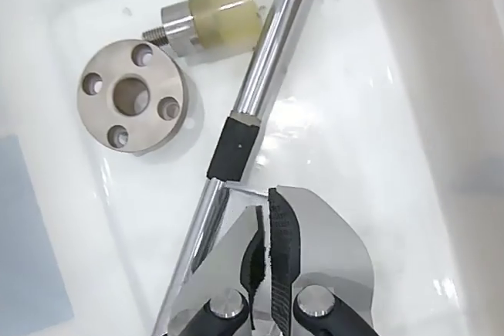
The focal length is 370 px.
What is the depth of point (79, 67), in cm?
20.5
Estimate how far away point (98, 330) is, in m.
0.214
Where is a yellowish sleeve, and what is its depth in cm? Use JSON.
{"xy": [211, 22], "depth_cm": 17.9}
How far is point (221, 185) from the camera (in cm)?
19.7
